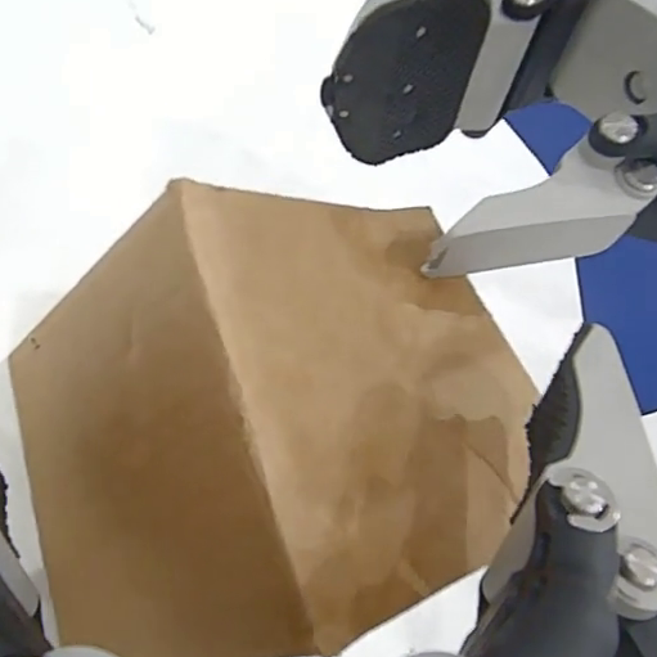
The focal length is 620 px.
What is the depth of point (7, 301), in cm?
16.7
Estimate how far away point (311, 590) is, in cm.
8.8
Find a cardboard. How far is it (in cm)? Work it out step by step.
Pixel: (278, 433)
Endpoints: (255, 194), (299, 654)
Size in the image = √((299 - 255)² + (654 - 194)²) = 462 px
Physical size ≈ 7.8 cm
Depth = focal length · physical size / size in the image = 620 · 7.8 / 462 = 10.5 cm
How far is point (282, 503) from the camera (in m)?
0.092
